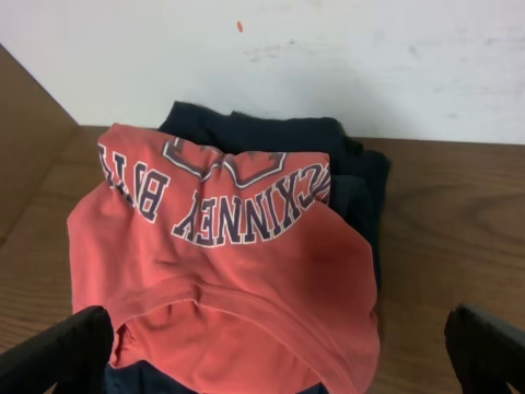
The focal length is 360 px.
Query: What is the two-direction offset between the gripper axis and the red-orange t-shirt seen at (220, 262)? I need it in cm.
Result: 5.1cm left / 11.1cm down
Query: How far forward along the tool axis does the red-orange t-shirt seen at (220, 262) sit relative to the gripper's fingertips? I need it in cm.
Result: ~17.7cm
